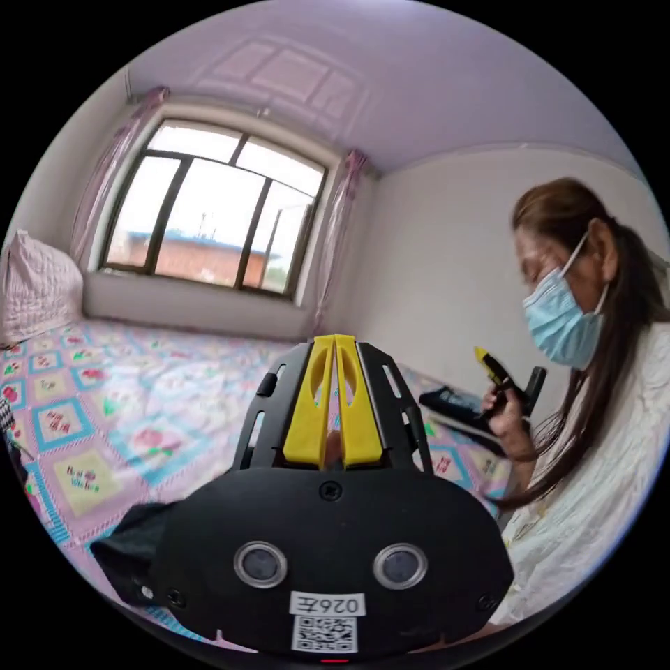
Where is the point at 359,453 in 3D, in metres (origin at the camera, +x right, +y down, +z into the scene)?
(0.008, 0.040, 0.063)

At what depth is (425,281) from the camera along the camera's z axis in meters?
1.664

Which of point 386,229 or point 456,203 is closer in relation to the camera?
point 456,203

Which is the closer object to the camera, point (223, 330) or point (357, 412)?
point (357, 412)

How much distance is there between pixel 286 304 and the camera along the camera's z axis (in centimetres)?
205.9

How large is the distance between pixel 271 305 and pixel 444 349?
1728 millimetres

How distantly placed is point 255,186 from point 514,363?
289.2cm

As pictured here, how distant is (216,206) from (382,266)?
6.245 ft

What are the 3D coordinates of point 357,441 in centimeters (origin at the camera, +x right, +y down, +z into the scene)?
(0.7, 3.7, 6.7)

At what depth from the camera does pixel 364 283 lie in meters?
2.211

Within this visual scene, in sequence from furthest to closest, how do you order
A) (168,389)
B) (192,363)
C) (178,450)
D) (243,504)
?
(192,363) → (168,389) → (178,450) → (243,504)

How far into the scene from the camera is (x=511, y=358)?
3.543 ft

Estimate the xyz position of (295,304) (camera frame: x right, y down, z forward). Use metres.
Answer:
(-0.483, -0.422, 2.163)

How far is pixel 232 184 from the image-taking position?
1491 mm

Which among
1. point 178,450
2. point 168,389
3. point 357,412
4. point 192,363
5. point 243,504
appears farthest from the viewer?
point 192,363

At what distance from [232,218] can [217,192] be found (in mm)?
359

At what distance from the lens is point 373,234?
2112 millimetres

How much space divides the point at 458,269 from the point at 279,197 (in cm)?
200.8

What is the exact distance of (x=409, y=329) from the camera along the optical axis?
1.794m

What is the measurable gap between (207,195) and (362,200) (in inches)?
70.10

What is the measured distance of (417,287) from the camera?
1727mm

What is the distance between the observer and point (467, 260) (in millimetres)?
1353

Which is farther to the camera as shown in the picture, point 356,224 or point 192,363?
point 356,224
